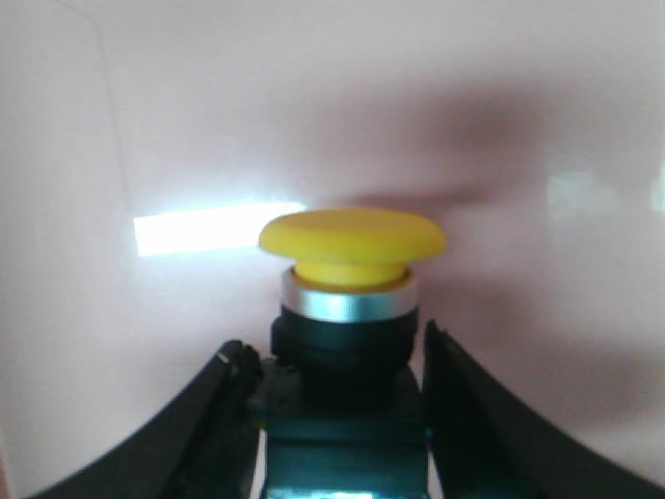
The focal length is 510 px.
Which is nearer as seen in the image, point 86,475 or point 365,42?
point 86,475

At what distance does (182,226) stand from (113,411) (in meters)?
0.065

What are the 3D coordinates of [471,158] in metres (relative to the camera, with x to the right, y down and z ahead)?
(0.043, -0.024, 0.154)

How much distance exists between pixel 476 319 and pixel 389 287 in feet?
0.236

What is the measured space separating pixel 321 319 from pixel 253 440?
0.027 metres

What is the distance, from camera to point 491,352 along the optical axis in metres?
0.161

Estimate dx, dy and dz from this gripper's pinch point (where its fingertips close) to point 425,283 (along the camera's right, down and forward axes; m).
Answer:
(0.027, -0.018, 0.043)

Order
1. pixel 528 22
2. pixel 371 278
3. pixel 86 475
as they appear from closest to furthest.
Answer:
pixel 86 475 < pixel 371 278 < pixel 528 22

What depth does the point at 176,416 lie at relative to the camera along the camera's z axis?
0.080 metres

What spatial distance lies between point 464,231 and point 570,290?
37 millimetres

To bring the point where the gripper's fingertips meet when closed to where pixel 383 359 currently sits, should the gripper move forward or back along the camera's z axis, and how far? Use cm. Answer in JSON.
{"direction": "back", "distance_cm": 1.9}

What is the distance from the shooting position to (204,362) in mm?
164

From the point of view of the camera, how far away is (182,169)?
0.157 metres

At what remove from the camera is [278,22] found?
151 millimetres

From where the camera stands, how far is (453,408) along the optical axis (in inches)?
3.25

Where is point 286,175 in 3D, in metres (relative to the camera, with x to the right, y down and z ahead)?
(-0.013, -0.019, 0.157)

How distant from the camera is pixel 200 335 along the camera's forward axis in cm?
16.3

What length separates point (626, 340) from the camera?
0.523 ft

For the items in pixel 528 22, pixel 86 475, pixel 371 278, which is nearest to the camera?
pixel 86 475

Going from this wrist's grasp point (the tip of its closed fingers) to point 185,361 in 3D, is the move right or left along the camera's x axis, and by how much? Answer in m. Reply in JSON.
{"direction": "left", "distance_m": 0.049}

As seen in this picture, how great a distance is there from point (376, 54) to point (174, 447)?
4.74 inches

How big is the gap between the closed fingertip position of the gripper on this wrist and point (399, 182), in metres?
0.065

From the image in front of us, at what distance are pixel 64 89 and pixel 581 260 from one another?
0.539 feet

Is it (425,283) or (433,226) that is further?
(425,283)

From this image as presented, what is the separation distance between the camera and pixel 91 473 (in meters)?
0.067

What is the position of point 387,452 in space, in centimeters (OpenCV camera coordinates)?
(1.0, 3.7, 9.0)
